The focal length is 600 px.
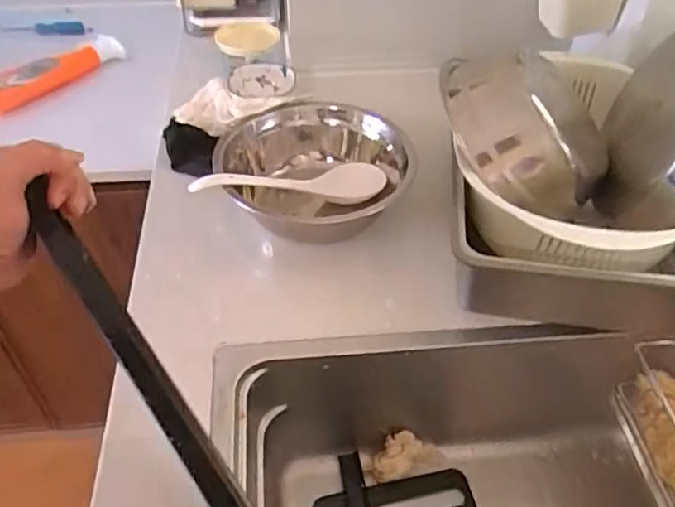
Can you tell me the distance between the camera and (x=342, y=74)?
87.3 centimetres

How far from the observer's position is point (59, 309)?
1.120 m

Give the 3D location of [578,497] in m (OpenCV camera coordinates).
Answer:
(0.262, 0.265, 0.656)

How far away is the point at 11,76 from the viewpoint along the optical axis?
925mm

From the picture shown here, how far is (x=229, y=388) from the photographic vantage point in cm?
52.8

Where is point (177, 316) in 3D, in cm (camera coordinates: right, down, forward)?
(-15.3, 6.1, 57.8)

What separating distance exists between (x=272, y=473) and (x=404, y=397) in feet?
0.528

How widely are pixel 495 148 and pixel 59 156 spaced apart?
1.227ft

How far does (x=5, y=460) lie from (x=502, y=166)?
4.186 feet

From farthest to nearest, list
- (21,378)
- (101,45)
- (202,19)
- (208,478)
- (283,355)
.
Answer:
(21,378) → (101,45) → (202,19) → (283,355) → (208,478)

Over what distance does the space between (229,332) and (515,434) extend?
0.334 metres

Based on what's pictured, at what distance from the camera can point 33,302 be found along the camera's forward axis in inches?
43.33

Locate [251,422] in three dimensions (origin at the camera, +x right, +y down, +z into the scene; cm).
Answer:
(-8.2, 15.9, 57.1)

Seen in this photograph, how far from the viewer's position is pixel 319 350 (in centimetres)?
55.5

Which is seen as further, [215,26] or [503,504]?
[215,26]

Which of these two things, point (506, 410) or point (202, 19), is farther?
point (202, 19)

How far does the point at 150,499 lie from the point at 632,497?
1.609 feet

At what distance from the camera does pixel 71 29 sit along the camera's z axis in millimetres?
1080

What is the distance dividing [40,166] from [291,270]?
289 millimetres

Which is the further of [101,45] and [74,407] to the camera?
[74,407]

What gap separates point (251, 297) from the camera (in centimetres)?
60.1

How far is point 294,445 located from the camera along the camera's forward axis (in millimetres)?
633

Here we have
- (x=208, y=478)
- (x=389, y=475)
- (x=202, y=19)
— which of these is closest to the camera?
(x=208, y=478)
